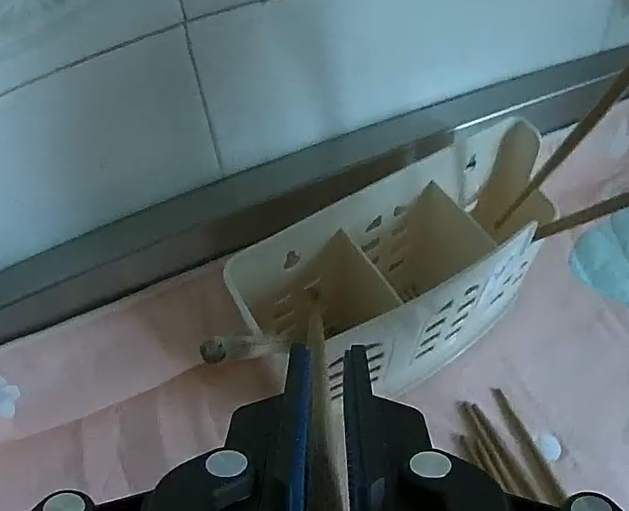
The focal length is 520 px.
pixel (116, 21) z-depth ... 8.2 in
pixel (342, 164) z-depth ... 12.8 in
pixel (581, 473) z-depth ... 12.0 in
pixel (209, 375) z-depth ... 14.2 in
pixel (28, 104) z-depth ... 8.5 in
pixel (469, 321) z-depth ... 12.5 in
